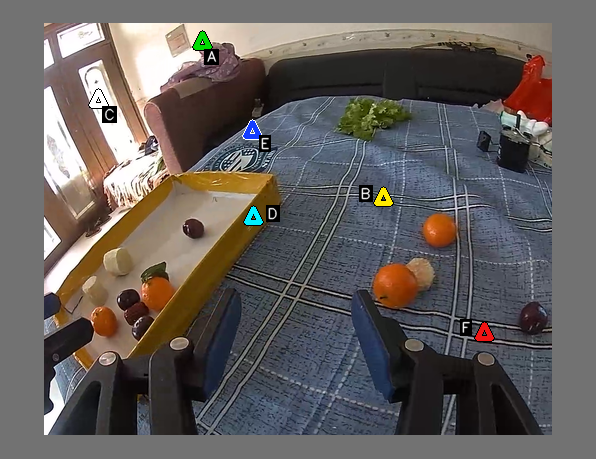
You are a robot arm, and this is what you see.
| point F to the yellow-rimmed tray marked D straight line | 263 mm |
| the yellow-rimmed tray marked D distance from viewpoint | 291 mm |
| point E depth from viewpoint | 601 mm |
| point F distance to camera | 155 mm |
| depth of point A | 1712 mm |
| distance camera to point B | 308 mm |
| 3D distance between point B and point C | 3386 mm |
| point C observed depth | 2043 mm |
